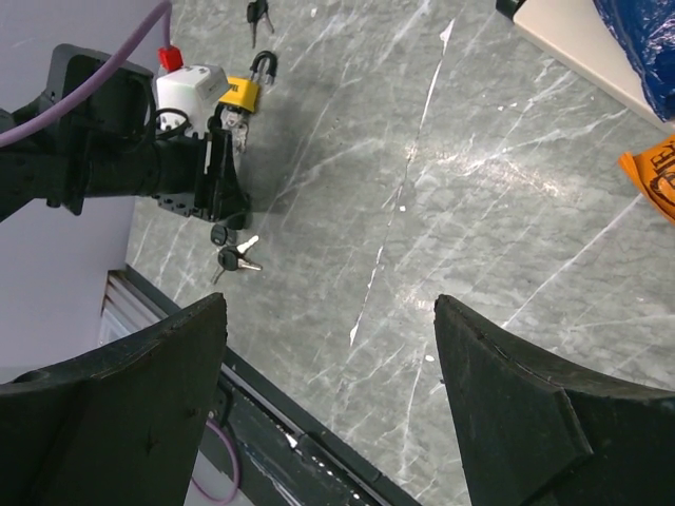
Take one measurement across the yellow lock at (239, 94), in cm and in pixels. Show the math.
Actual size ≈ 3.5 cm
Edge pixels: (236, 106), (245, 79)
Apparent size = √((245 - 236)² + (106 - 79)²) = 28 px
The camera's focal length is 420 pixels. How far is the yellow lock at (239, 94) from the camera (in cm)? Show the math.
Distance from the camera = focal length × actual size / apparent size = 420 × 3.5 / 28 = 52.5 cm
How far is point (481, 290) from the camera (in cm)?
35.3
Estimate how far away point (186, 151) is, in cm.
42.3
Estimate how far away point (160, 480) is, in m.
0.096
